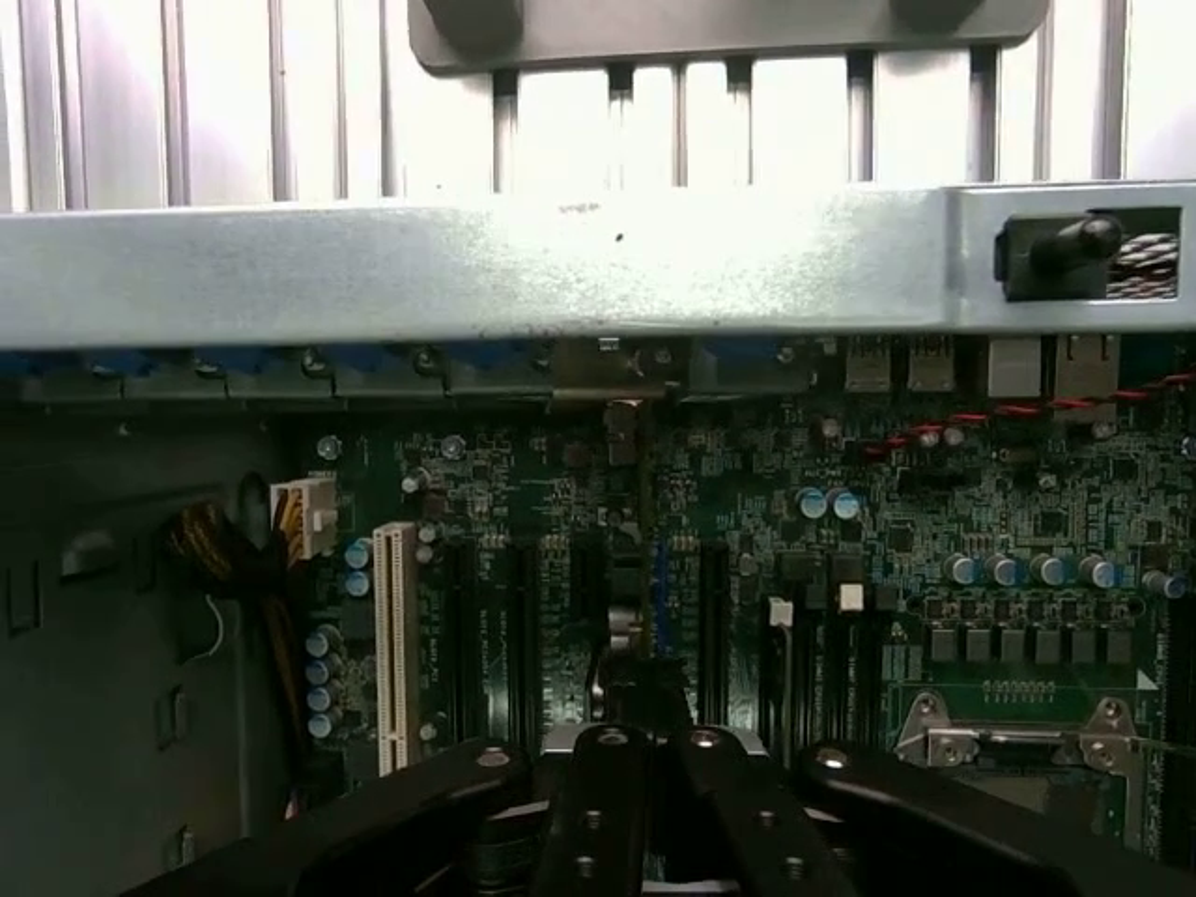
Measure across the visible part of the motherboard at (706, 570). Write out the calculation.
True span ≈ 26.5 cm
Endpoints: (338, 540), (1174, 610)
Span in the image = sqrt((1174 - 338)^2 + (610 - 540)^2) = 839 px
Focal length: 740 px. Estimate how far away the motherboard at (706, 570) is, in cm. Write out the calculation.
Depth = focal length * true span / span in the image = 740 * 26.5 / 839 = 23.4 cm
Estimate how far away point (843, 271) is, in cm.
8.2
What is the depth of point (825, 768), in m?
0.100
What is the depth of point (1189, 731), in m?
0.225
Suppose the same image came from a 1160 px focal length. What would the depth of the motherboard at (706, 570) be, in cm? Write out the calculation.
Depth = focal length * true span / span in the image = 1160 * 26.5 / 839 = 36.6 cm
